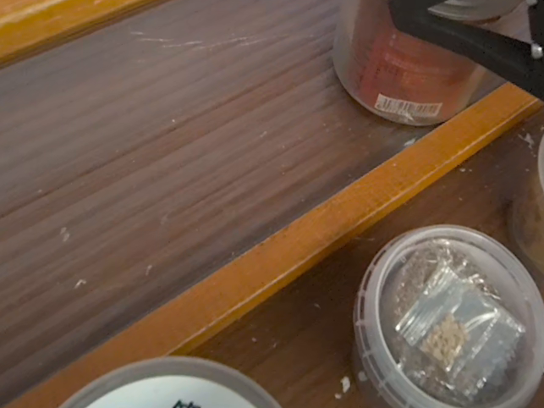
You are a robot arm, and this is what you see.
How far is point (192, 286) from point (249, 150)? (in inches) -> 2.8 inches
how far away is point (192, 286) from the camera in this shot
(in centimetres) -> 26.8 centimetres
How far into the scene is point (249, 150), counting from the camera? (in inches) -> 11.7 inches
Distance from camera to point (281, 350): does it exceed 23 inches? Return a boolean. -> false
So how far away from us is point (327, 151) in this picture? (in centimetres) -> 30.0 centimetres
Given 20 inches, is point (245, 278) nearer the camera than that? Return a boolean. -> true
